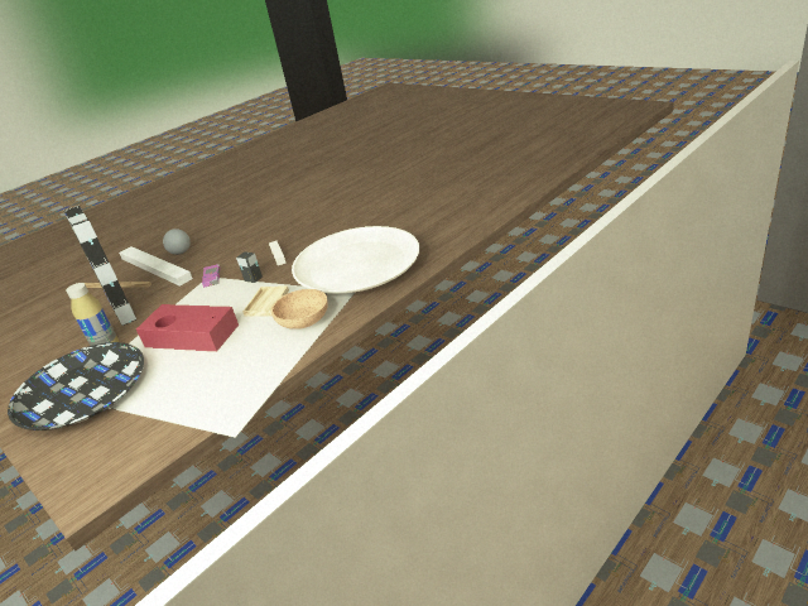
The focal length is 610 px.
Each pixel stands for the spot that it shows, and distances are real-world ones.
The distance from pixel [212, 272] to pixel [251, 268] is 11 cm.
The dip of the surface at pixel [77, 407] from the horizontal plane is 0 deg.
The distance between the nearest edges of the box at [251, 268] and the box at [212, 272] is 5 cm.
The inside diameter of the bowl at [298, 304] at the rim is 9 cm.
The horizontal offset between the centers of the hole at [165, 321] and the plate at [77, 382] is 16 cm.
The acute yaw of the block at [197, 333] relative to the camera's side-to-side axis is 16 deg.
